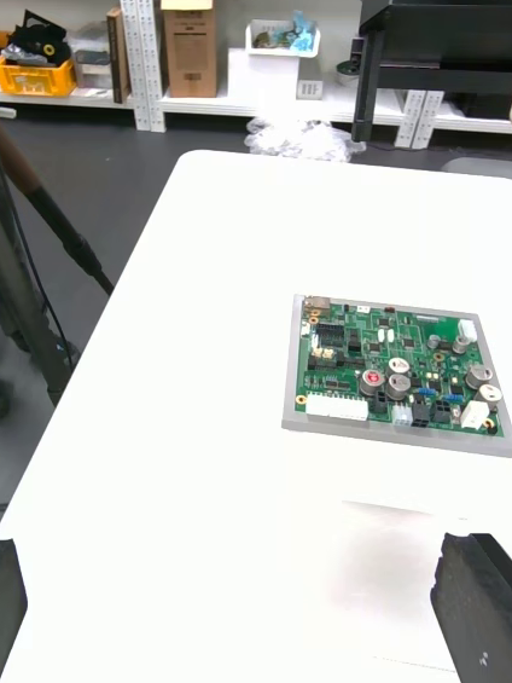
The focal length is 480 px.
Prompt: What is the depth value of point [126, 117]? Measure in feet. Format: JSON
Response: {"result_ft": 8.7}

Prompt: Quick one: point [185, 192] nearer the lens than point [38, 392]? Format: JSON
Response: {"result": true}

Prompt: If you measured from the camera, how much farther would point [326, 35] be than point [403, 509]? Measure in feet. Format: JSON
Response: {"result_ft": 6.1}

Prompt: What depth does the camera see point [92, 110] at? Measure in feet. Format: JSON
Response: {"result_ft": 8.9}

Prompt: Compute the depth of point [21, 126] in camera coordinates. Measure in feet. Format: JSON
Response: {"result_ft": 8.3}

